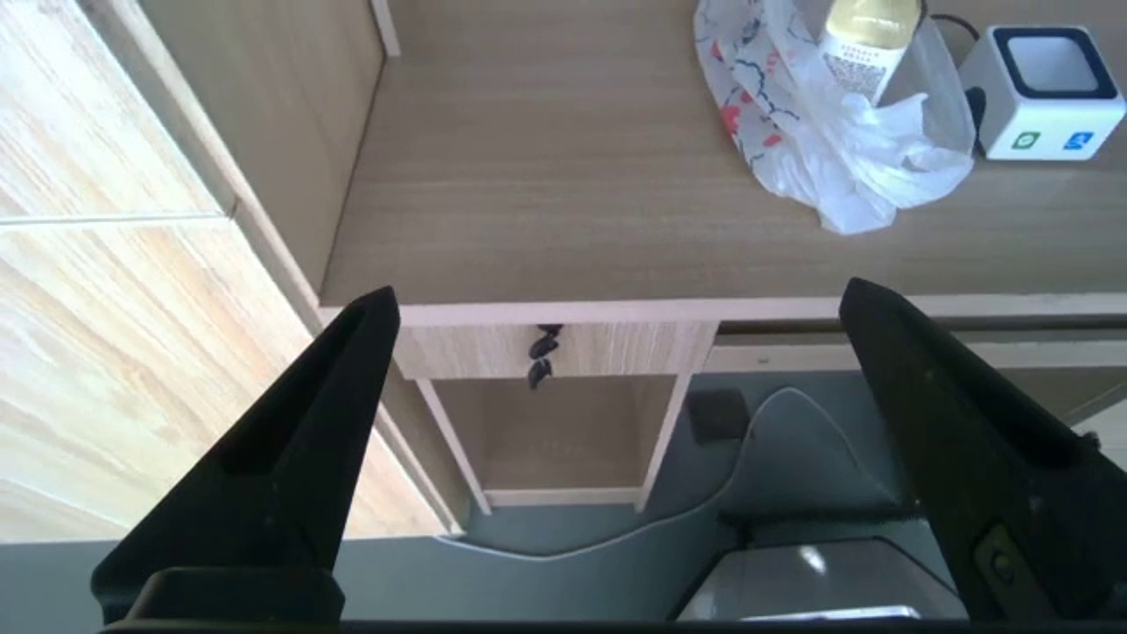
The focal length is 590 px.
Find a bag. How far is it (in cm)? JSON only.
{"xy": [851, 157], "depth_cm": 40.4}
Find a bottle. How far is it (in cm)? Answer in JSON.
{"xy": [863, 60], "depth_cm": 41.3}
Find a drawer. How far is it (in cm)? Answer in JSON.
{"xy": [604, 349], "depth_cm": 51.3}
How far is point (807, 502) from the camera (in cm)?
104.3
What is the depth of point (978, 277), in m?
0.44
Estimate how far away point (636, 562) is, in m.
1.00
